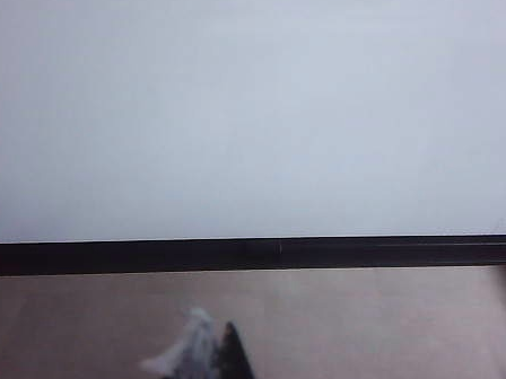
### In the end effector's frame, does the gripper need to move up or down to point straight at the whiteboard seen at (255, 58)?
down

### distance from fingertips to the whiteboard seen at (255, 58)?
312 mm

